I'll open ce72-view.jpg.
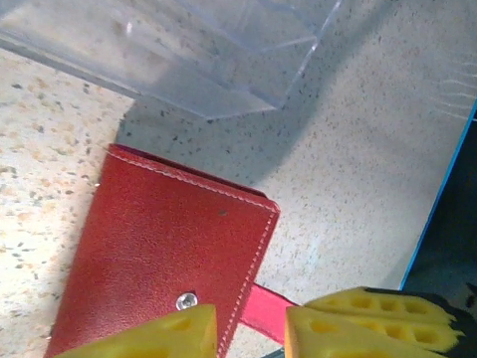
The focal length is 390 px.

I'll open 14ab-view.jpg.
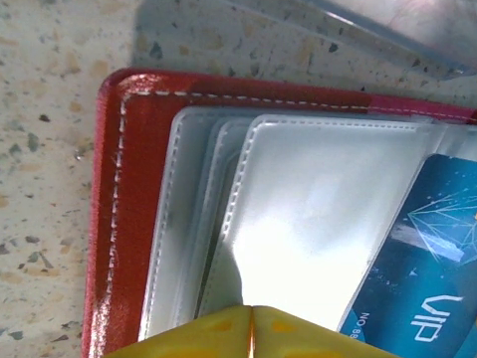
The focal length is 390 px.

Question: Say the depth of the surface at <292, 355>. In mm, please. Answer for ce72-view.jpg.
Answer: roughly 77 mm

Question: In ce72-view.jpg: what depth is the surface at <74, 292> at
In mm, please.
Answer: roughly 162 mm

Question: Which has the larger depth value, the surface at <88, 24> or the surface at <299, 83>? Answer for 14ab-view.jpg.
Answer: the surface at <299, 83>

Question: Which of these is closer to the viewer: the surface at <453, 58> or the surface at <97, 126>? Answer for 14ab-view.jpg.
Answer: the surface at <97, 126>

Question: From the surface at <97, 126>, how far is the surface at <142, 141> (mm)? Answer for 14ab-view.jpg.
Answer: roughly 8 mm

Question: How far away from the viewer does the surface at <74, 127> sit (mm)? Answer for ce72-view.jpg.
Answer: roughly 151 mm

